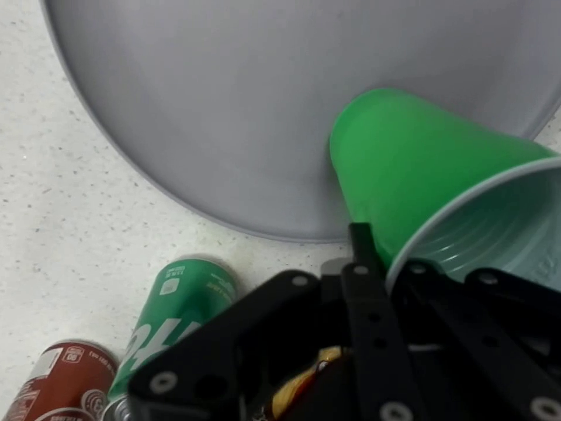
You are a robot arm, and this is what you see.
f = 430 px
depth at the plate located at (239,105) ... 23.2 cm.
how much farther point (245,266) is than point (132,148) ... 5.8 cm.
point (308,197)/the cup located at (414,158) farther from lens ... Point (308,197).
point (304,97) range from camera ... 23.1 cm.
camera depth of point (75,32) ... 20.5 cm.
